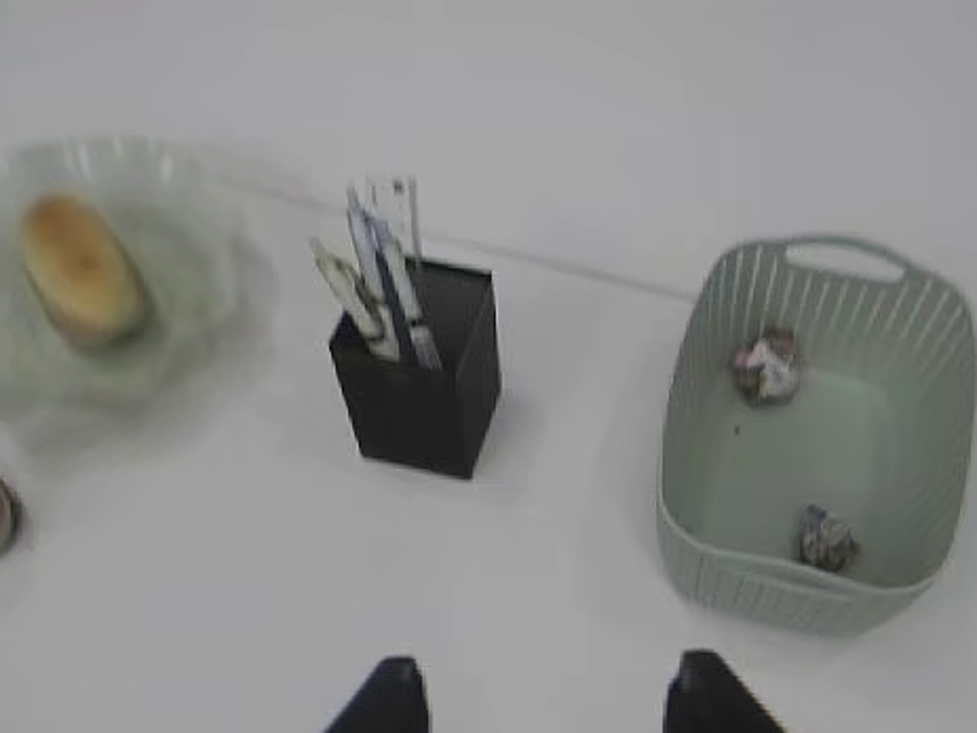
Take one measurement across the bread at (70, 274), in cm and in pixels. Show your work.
True span ≈ 5.6 cm
Opposite edges: (36, 292), (121, 249)
Apparent span = √((121 − 36)² + (292 − 249)²) = 95 px
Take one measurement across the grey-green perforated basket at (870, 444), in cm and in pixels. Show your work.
True span ≈ 15.9 cm
Opposite edges: (670, 404), (966, 460)
Apparent span = √((966 − 670)² + (460 − 404)²) = 301 px
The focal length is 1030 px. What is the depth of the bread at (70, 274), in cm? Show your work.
Depth = focal length × true span ÷ apparent span = 1030 × 5.6 ÷ 95 = 60.7 cm
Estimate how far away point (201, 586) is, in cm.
60.3
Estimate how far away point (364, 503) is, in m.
0.629
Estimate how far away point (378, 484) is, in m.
0.635
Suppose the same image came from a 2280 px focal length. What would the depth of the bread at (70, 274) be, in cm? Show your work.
Depth = focal length × true span ÷ apparent span = 2280 × 5.6 ÷ 95 = 134.4 cm
